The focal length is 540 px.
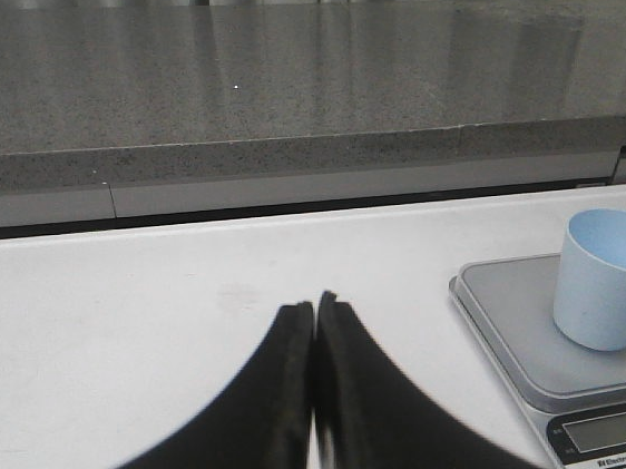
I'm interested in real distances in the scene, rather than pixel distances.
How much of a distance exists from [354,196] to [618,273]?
32.0 centimetres

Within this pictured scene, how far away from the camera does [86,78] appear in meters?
0.691

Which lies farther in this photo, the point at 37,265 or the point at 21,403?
the point at 37,265

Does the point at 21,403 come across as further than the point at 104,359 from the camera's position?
No

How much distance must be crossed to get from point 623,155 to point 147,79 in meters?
0.592

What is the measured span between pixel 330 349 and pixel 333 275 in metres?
0.425

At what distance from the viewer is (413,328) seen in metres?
0.468

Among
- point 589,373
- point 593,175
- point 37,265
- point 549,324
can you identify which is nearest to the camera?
point 589,373

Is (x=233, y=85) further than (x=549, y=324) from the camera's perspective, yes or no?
Yes

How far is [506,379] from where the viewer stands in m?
0.400

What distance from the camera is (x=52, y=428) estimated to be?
15.27 inches

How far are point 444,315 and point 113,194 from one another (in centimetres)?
35.0

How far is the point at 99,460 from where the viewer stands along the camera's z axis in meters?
0.368

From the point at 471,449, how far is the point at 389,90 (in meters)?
0.638

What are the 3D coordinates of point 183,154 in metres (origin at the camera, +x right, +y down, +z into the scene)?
(-0.130, -0.080, 0.544)

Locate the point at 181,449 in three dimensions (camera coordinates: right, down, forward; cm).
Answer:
(-1.6, 2.6, 6.7)

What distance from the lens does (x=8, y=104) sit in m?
0.617

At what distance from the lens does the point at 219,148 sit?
1.795ft

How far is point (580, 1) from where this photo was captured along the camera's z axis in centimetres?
110.1

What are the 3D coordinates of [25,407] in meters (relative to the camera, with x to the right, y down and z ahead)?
(-0.207, 0.124, 0.402)

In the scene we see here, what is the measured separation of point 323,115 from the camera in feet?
1.971

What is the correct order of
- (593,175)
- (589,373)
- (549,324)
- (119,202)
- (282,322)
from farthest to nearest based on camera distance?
(593,175) → (119,202) → (549,324) → (589,373) → (282,322)

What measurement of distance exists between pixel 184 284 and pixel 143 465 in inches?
18.14
